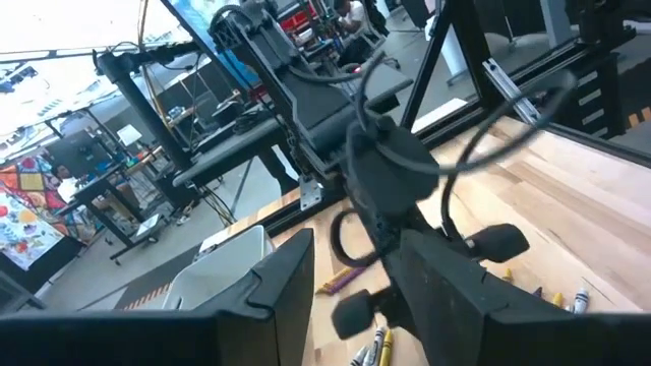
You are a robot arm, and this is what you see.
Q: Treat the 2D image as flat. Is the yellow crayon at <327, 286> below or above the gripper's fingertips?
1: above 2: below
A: 2: below
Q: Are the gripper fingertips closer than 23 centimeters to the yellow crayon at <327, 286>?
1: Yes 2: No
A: 2: No
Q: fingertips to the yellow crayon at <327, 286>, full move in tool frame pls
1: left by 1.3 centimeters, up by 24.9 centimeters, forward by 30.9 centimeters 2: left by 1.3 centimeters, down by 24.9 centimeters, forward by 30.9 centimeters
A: 2: left by 1.3 centimeters, down by 24.9 centimeters, forward by 30.9 centimeters
